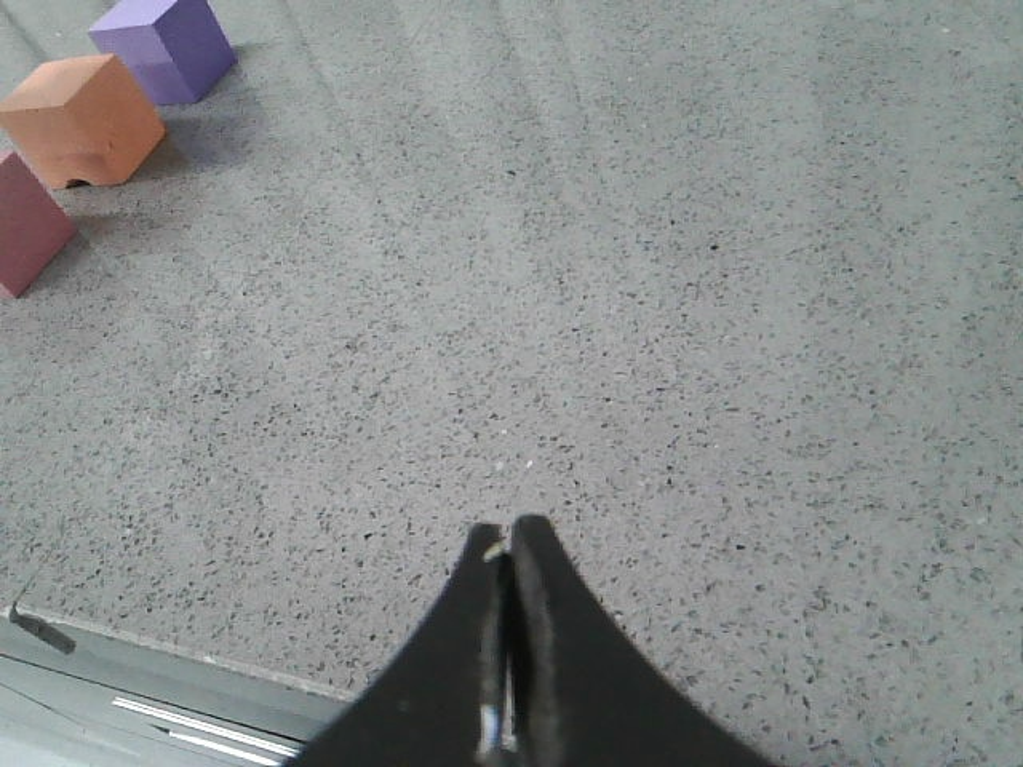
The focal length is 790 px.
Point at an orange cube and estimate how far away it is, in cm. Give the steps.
Position in the image: (83, 123)
Edge pixels: (41, 66), (125, 179)
Apparent size = √((125 − 41)² + (179 − 66)²) = 141 px
Real size ≈ 8.9 cm
Depth = focal length × real size ÷ apparent size = 790 × 8.9 ÷ 141 = 49.9 cm
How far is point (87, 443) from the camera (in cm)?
35.9
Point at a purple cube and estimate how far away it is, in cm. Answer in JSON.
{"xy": [171, 43], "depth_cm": 54.4}
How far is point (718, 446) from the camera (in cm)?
27.9
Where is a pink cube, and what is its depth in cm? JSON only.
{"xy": [37, 227], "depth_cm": 45.6}
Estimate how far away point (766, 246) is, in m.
0.339
